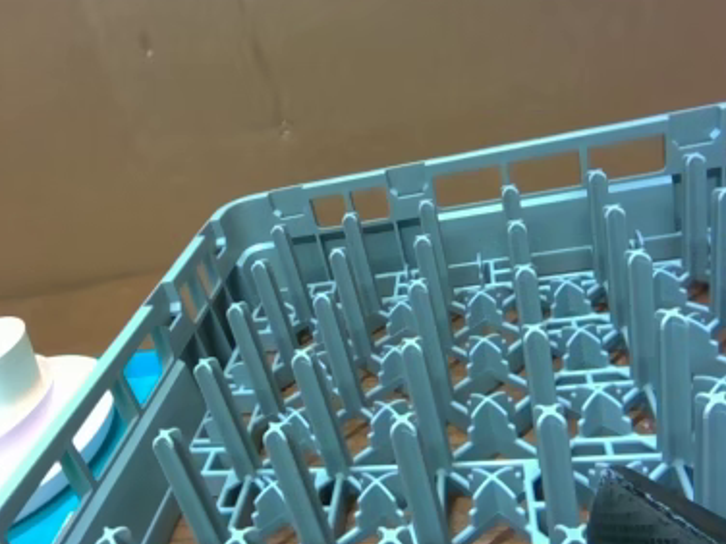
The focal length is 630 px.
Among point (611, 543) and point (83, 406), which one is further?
point (83, 406)

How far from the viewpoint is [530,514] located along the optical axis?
0.283 meters

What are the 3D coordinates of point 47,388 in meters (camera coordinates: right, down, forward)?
(-0.211, 0.078, 0.396)

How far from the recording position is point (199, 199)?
2.073 feet

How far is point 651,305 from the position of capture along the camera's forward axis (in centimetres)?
31.1

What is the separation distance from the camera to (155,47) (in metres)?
0.562

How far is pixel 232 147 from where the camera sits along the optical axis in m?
0.601

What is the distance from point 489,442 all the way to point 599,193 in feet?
0.576

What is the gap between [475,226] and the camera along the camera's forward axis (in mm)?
463

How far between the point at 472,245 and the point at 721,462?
0.259 meters

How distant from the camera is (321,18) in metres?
0.535

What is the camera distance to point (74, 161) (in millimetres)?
630

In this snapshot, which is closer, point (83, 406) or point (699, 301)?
point (83, 406)

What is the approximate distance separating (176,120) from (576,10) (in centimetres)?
36.2

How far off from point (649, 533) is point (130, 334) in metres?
0.294

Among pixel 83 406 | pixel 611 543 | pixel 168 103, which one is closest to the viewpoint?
pixel 611 543

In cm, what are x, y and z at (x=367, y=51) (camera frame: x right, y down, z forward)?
(0.3, -19.1, 54.5)

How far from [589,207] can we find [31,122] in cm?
53.8

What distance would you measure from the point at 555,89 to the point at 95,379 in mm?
433

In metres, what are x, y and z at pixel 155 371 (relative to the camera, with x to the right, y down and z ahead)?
(-0.162, 0.078, 0.474)

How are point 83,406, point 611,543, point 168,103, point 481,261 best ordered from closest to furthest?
point 611,543, point 83,406, point 481,261, point 168,103

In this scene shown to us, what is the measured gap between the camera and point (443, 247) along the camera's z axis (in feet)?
1.533
